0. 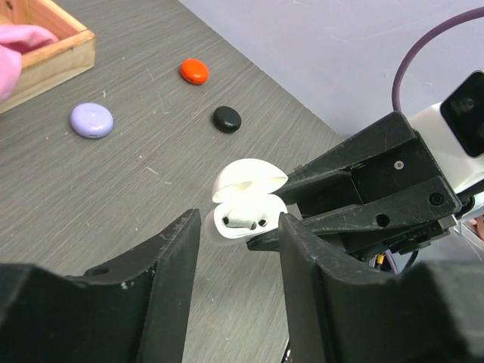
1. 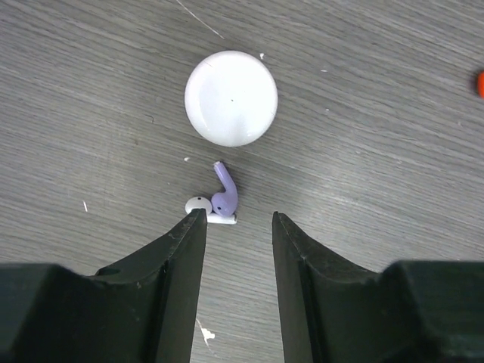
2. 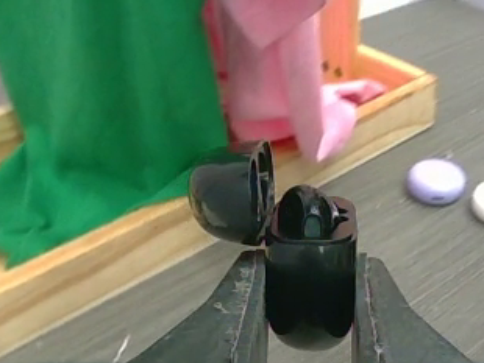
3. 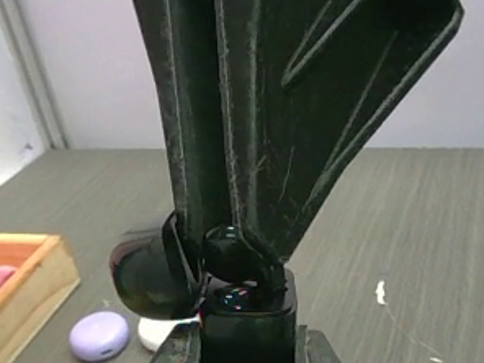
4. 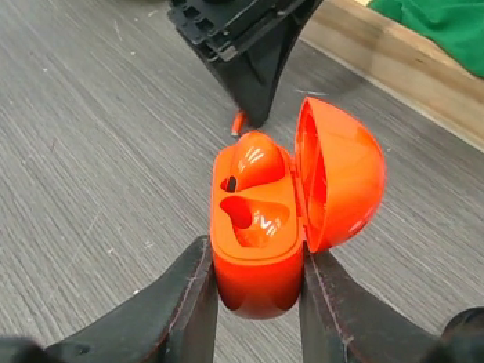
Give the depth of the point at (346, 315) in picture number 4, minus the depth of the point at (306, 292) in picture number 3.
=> -0.452 m.
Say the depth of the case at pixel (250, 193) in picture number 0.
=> Roughly 0.158 m.
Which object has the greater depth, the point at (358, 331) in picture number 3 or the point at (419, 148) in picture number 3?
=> The point at (419, 148) in picture number 3.
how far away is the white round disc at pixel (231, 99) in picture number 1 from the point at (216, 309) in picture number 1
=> Roughly 0.142 m.
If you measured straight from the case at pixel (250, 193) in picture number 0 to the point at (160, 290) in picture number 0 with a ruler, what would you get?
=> Roughly 0.087 m.
